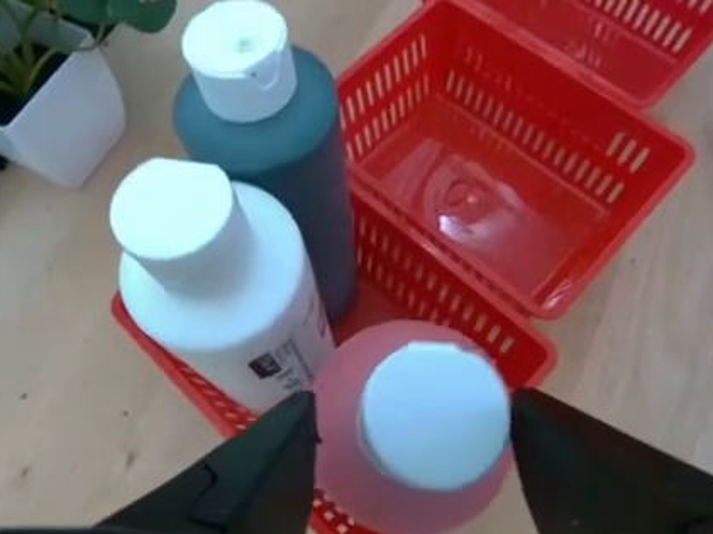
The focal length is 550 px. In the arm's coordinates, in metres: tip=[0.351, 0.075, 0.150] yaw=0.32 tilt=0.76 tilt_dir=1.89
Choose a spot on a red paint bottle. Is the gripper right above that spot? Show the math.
Red paint bottle: pixel (415, 443)
Going straight down, the gripper lands at: (409, 406)
Offset right in the image ≈ 0.000 m
Offset up in the image ≈ -0.009 m
Image right, in the arm's axes = (cos(yaw), sin(yaw)) = (cos(0.32), sin(0.32)) = (0.949, 0.315)
Image up, in the arm's axes = (-sin(yaw), cos(yaw)) = (-0.315, 0.949)
Move = offset right * image right + offset up * image up = 0.000 * (0.949, 0.315) + (-0.009) * (-0.315, 0.949) = (0.003, -0.009) m
Goal = tip + move = (0.351, 0.075) + (0.003, -0.009) = (0.354, 0.066) m
Distance to move = sqrt(0.003^2 + (-0.009)^2) = 0.009 m
Lined up (within 0.02 m)? 0.009 < 0.02, so yes
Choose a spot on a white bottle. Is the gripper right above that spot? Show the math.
White bottle: pixel (222, 278)
Going straight down, the gripper lands at: (409, 406)
Offset right in the image ≈ -0.043 m
Offset up in the image ≈ 0.032 m
Image right, in the arm's axes = (cos(yaw), sin(yaw)) = (cos(0.32), sin(0.32)) = (0.949, 0.315)
Image up, in the arm's axes = (-sin(yaw), cos(yaw)) = (-0.315, 0.949)
Move = offset right * image right + offset up * image up = -0.043 * (0.949, 0.315) + 0.032 * (-0.315, 0.949) = (-0.051, 0.017) m
Goal = tip + move = (0.351, 0.075) + (-0.051, 0.017) = (0.300, 0.092) m
Distance to move = sqrt((-0.051)^2 + 0.017^2) = 0.054 m
Lined up (within 0.02 m)? 0.054 >= 0.02, so no
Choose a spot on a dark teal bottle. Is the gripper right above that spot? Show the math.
Dark teal bottle: pixel (270, 126)
Going straight down, the gripper lands at: (409, 406)
Offset right in the image ≈ -0.035 m
Offset up in the image ≈ 0.082 m
Image right, in the arm's axes = (cos(yaw), sin(yaw)) = (cos(0.32), sin(0.32)) = (0.949, 0.315)
Image up, in the arm's axes = (-sin(yaw), cos(yaw)) = (-0.315, 0.949)
Move = offset right * image right + offset up * image up = -0.035 * (0.949, 0.315) + 0.082 * (-0.315, 0.949) = (-0.059, 0.067) m
Goal = tip + move = (0.351, 0.075) + (-0.059, 0.067) = (0.292, 0.142) m
Distance to move = sqrt((-0.059)^2 + 0.067^2) = 0.089 m
Lined up (within 0.02 m)? 0.089 >= 0.02, so no
